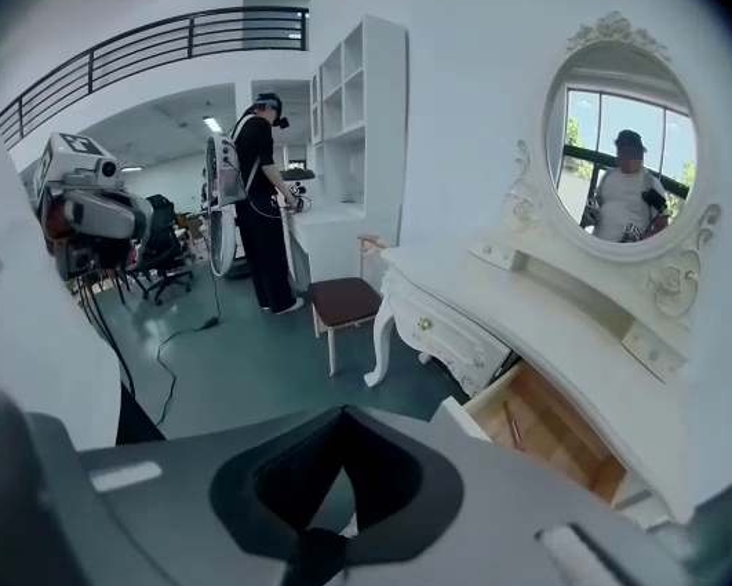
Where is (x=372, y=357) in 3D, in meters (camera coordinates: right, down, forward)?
(0.049, 0.423, 1.323)

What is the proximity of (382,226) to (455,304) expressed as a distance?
2.982ft

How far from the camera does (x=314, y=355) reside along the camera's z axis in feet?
4.281

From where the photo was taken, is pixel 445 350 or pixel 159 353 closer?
pixel 445 350

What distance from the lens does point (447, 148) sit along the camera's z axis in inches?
34.03

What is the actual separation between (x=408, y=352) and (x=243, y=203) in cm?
147.6

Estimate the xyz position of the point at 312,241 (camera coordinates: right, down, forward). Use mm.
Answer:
(-294, -286, 1119)

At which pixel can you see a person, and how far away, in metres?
[268,195], 1.191 metres

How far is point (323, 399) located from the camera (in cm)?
104.7

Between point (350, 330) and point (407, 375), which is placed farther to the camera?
point (350, 330)

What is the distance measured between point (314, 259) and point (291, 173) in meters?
1.451

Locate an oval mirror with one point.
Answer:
(621, 168)

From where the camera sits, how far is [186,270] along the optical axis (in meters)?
2.052

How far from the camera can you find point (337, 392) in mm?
1088

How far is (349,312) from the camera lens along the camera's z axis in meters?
0.986

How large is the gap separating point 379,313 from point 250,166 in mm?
1142

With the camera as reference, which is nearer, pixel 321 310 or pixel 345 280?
pixel 321 310

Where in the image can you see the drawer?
[547,425]

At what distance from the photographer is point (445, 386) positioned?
1.164m

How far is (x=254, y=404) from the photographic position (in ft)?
3.145
